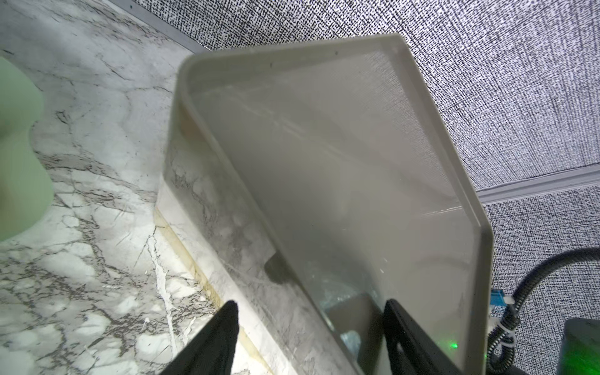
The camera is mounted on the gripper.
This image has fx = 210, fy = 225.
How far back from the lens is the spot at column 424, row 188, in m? Around 0.152 m
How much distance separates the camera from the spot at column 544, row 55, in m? Around 0.305 m
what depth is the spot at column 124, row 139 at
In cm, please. Around 21.8 cm
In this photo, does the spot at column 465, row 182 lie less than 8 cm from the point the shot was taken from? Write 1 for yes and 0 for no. 0
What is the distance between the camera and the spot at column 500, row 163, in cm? Around 53.9 cm
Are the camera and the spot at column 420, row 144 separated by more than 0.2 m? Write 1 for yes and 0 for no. 0
